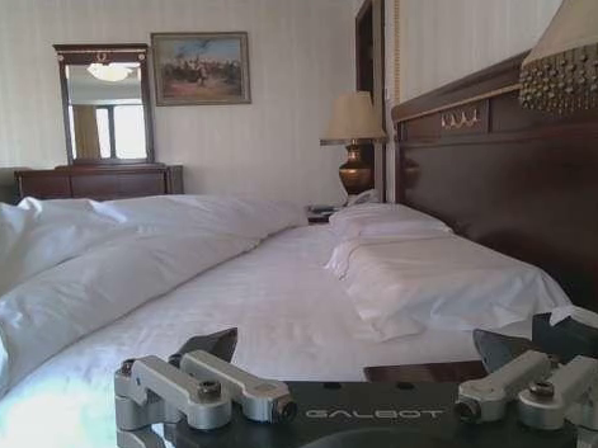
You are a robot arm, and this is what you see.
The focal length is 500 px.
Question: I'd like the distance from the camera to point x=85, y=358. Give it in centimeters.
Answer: 96.7

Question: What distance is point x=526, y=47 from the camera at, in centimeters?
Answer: 130.6

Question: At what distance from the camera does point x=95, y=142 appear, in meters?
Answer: 4.268

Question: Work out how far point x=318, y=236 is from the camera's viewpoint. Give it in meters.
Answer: 2.253

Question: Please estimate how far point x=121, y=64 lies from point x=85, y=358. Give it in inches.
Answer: 147.0

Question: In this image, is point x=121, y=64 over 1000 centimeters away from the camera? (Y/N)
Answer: N

